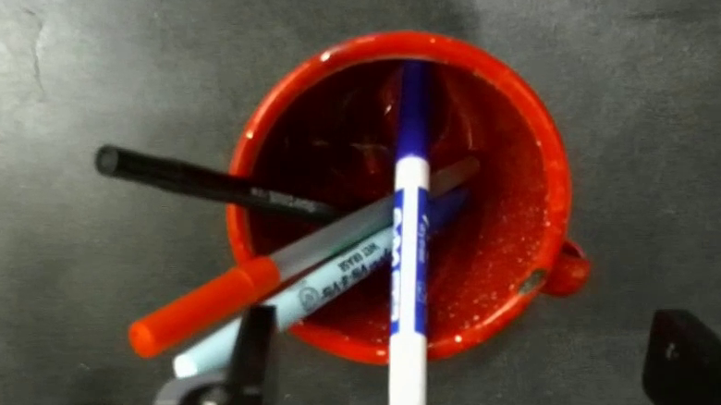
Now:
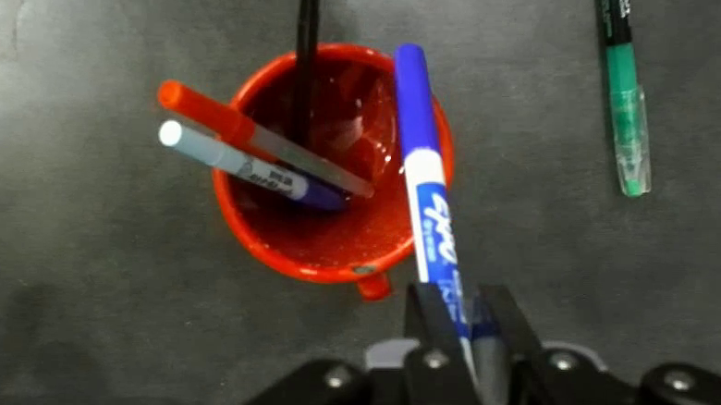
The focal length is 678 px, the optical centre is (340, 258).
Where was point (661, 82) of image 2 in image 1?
out of view
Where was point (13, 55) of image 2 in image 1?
[38, 95]
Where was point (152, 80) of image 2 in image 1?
[209, 101]
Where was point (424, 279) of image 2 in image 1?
moved
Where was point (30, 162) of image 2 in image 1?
[74, 223]
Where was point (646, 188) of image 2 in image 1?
out of view
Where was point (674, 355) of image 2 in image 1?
out of view
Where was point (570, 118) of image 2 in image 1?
out of view
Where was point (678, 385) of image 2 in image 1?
on the gripper
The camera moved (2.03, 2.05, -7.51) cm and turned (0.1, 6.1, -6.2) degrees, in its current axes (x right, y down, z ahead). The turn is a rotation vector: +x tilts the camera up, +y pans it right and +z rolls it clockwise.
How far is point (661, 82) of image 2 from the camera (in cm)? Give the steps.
In image 1: out of view, so can't triangulate
Estimated depth: about 33.6 cm
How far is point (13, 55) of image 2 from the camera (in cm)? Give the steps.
In image 1: (38, 95)
Lens distortion: small
With the camera's turn undone = (38, 95) rotated by (-0.1, -6.1, 6.2) degrees = (-32, 50)
Disparity in x = -32 - 13 = -45 px
Pixels from centre = -32 - 340 = -372 px
Depth = (focal length * move right - pixels from centre * move ahead) / disparity = (678 * 2.03 - (-372) * (-7.51)) / (-45) = (1376.34 - 2793.72) / (-45) = -1417.38 / (-45) = 31.5 cm
